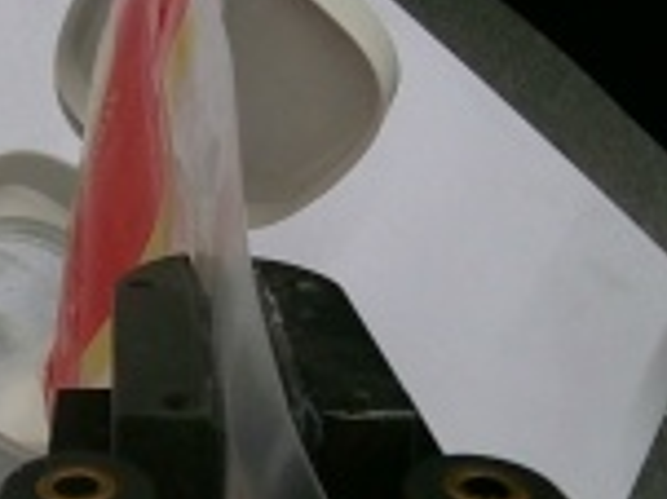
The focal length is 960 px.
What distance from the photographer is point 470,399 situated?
416 millimetres

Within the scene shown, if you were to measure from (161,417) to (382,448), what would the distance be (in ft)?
0.064

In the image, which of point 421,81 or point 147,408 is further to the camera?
point 421,81

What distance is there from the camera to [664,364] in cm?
48.4

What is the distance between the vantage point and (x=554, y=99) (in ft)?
5.044

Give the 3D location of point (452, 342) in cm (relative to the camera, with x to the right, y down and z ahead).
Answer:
(4.8, 4.0, 42.2)

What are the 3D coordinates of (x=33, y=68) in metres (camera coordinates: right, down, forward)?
(-0.117, -0.072, 0.368)

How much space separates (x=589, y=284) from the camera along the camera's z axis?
479mm

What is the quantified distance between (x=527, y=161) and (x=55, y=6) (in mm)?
234

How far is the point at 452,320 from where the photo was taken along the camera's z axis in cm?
42.7

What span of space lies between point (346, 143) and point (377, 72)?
0.018 meters

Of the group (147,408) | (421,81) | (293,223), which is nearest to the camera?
(147,408)

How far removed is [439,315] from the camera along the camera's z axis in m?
0.424

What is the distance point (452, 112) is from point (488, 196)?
0.044 m

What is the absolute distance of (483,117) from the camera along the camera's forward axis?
0.486m

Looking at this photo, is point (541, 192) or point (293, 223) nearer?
point (293, 223)

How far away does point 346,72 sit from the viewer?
20.9 cm

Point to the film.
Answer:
[183,240]
